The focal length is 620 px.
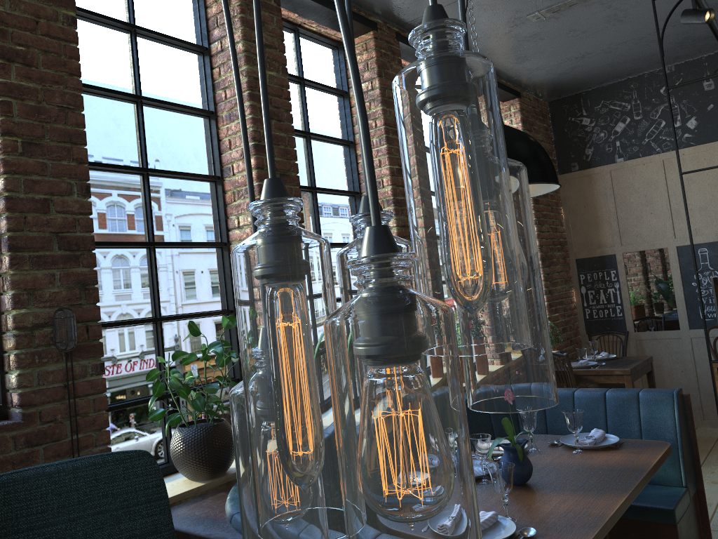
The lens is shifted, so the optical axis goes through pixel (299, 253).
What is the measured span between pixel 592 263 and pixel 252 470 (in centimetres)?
644

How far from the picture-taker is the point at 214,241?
10.2ft

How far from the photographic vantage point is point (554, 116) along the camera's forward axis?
643 centimetres

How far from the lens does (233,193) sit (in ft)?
10.2

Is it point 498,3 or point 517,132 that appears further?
point 498,3

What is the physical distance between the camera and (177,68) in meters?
3.09

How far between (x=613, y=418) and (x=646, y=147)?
3491mm

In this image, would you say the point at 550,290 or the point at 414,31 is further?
the point at 550,290

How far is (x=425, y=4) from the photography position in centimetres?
399

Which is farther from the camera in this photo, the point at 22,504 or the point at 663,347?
the point at 663,347

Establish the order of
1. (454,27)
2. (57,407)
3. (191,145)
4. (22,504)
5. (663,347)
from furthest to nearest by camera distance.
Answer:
(663,347), (191,145), (57,407), (22,504), (454,27)

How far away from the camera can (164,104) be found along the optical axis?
2.96 m

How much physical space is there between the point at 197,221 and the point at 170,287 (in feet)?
1.23

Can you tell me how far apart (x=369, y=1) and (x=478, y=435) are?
2.67m

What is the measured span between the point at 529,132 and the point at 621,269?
63.5 inches

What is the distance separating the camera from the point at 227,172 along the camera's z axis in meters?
3.14

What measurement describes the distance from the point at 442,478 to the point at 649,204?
642 centimetres

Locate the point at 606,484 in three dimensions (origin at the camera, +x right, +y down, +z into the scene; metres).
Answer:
(1.21, 0.91, 2.43)

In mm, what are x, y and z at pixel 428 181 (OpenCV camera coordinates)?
(92, -52, 445)

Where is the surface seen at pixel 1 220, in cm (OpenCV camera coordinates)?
(-102, -11, 210)

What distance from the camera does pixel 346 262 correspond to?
37 centimetres

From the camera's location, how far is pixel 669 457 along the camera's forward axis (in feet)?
10.5

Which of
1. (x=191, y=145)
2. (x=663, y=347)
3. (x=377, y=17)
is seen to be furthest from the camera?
(x=663, y=347)
